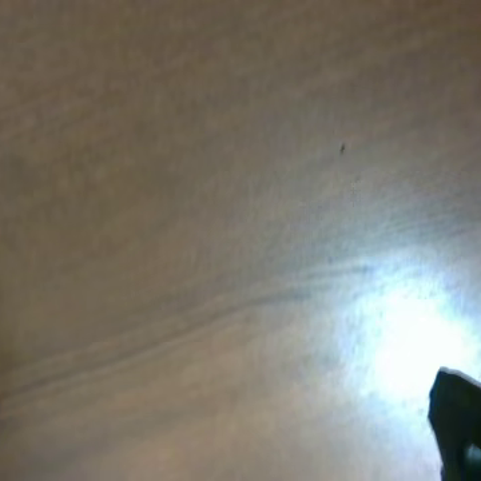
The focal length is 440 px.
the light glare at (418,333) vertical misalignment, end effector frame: 131 millimetres down
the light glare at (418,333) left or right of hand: right
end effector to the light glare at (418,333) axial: 199 millimetres
